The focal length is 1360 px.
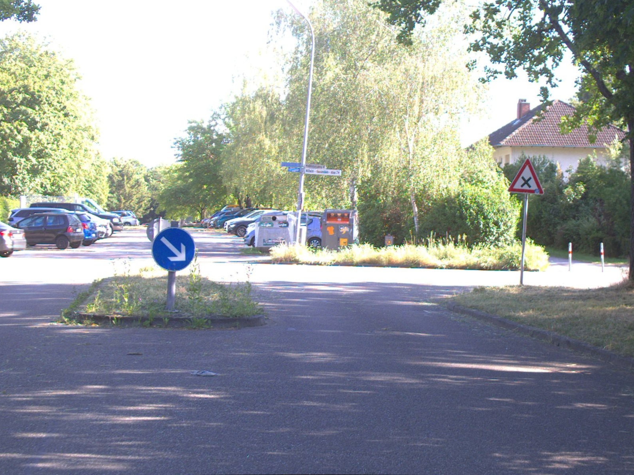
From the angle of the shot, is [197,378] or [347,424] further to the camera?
[197,378]

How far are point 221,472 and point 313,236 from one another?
40695mm

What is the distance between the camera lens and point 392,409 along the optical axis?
10.9m

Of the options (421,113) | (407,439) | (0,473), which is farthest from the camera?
(421,113)

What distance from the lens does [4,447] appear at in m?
8.81

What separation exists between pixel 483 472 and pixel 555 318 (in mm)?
12077

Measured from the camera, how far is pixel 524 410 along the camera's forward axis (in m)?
11.2

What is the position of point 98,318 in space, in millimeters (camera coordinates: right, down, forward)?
(-2889, 1067, 17886)

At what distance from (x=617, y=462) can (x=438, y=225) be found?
43.0 meters

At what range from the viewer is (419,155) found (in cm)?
5185

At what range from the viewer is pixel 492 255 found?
4649 cm

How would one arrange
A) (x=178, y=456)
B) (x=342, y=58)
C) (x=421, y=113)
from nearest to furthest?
(x=178, y=456), (x=421, y=113), (x=342, y=58)

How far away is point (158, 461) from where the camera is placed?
8349mm

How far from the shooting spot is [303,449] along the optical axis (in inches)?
350

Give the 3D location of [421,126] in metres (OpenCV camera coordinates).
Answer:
(3.95, -4.19, 51.44)

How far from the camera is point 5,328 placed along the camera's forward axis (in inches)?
692

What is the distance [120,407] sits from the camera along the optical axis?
10590 mm

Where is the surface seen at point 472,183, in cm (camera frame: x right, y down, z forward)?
(621, -216, 5419)

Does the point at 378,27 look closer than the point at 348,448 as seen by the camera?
No

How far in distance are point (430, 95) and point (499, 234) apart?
18.8 feet

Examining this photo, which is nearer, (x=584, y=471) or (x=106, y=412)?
(x=584, y=471)

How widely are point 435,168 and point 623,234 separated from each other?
9.43 meters

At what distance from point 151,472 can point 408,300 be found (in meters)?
18.1
